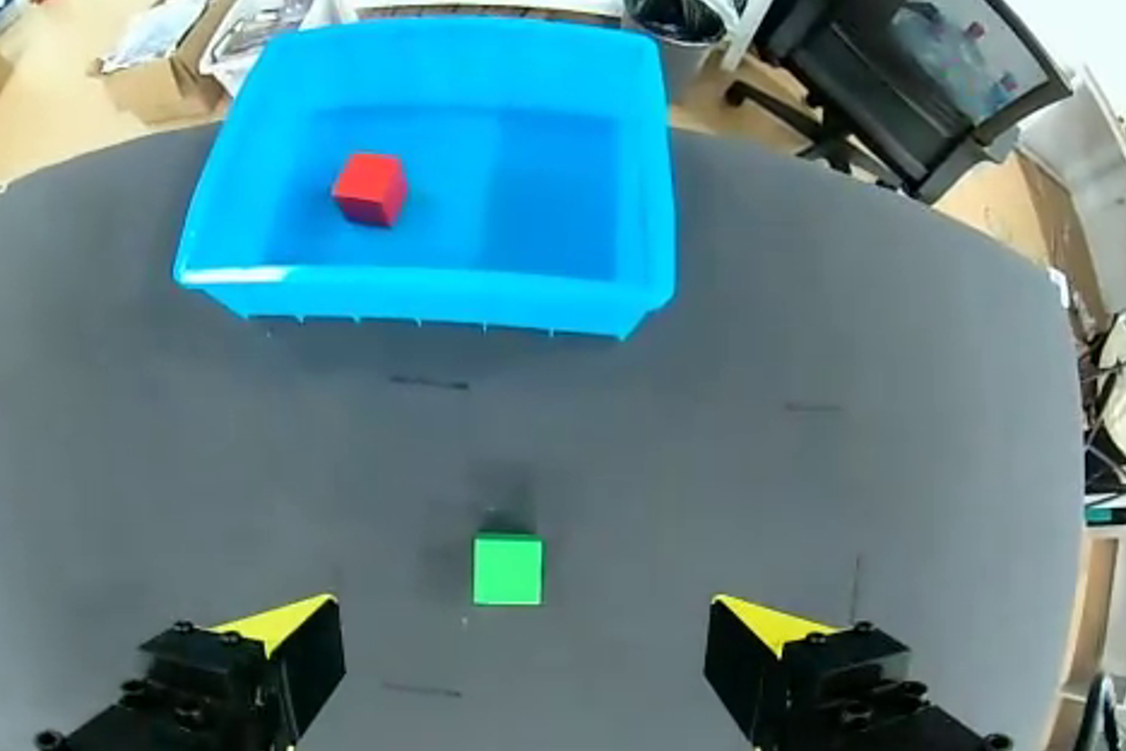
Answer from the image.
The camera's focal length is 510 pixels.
Q: Report the depth value at the red cube @ (371, 186).
[A] 0.117m
[B] 0.873m
[C] 0.229m
[D] 0.447m
A: [C]
Q: Quick check: the green cube @ (508, 569) wider than 0.018m?
[A] No
[B] Yes
A: [B]
Q: Estimate how far from the lens the box is.
[A] 0.083m
[B] 0.342m
[C] 0.213m
[D] 0.133m
A: [C]
